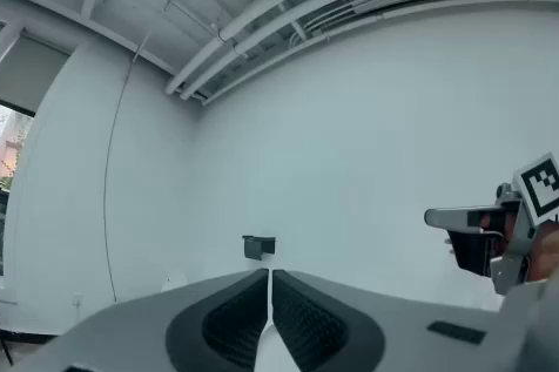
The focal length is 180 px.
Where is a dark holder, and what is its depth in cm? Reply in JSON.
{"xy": [255, 245], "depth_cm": 96.5}
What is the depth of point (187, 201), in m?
1.753
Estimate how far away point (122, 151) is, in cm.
133.8
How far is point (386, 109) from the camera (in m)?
0.800
